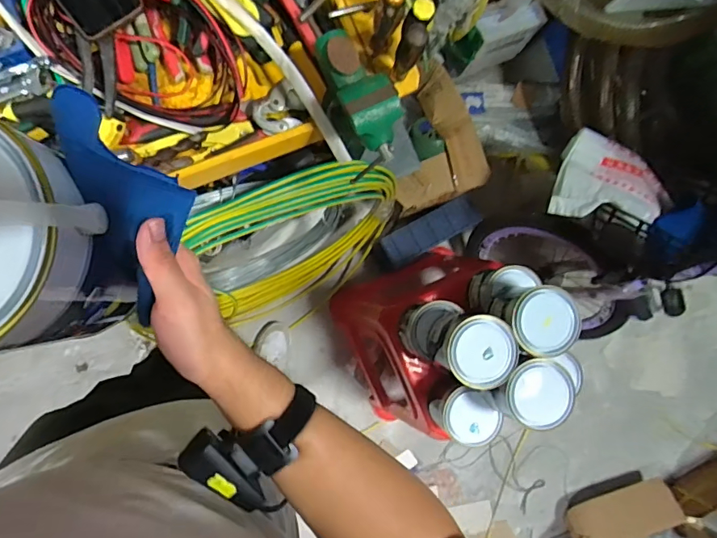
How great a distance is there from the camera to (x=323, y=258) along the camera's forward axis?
1.235 m

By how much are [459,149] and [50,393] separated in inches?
48.79

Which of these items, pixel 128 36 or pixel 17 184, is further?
pixel 128 36

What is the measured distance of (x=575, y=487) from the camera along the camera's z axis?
1.305 meters

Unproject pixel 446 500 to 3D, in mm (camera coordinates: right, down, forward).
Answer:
(249, 652, 1283)

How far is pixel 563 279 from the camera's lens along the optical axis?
4.047 ft

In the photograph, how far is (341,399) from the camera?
1.300 m

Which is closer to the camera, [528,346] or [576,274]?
[528,346]

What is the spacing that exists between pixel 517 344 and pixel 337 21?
1.657 feet

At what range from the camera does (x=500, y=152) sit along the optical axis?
4.212 feet

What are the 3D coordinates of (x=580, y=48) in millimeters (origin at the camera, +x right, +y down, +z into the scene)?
(491, -487, 1004)

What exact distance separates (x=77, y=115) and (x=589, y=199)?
2.546ft

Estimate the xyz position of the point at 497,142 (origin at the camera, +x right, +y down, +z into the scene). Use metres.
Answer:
(0.381, -0.346, 1.245)

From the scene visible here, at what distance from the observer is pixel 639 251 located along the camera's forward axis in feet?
2.688

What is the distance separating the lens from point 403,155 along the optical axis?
3.644ft

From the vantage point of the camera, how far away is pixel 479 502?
1.291 meters

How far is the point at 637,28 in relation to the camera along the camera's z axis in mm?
866

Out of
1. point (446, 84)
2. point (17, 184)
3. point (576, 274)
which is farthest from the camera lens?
point (576, 274)

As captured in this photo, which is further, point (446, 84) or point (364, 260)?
point (364, 260)

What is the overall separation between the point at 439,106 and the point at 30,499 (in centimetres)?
104.9

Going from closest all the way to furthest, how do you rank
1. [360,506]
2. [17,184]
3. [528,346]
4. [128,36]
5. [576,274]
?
[17,184], [360,506], [128,36], [528,346], [576,274]

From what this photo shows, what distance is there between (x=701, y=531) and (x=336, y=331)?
1.010 m

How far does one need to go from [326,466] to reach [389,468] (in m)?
0.048
